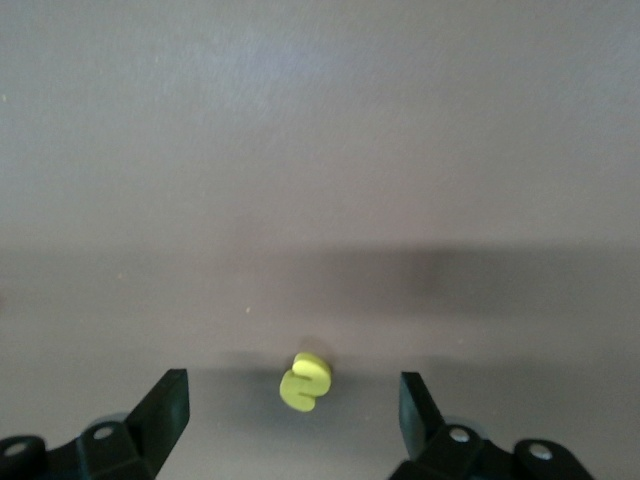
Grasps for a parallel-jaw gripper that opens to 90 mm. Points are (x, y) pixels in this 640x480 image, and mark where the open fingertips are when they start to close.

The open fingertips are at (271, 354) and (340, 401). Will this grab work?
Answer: Yes

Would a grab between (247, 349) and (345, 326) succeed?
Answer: No

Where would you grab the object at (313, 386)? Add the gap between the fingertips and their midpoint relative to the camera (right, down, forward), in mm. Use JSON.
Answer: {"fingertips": [[268, 355], [344, 401]], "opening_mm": 43, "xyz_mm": [-8, 65, 184]}

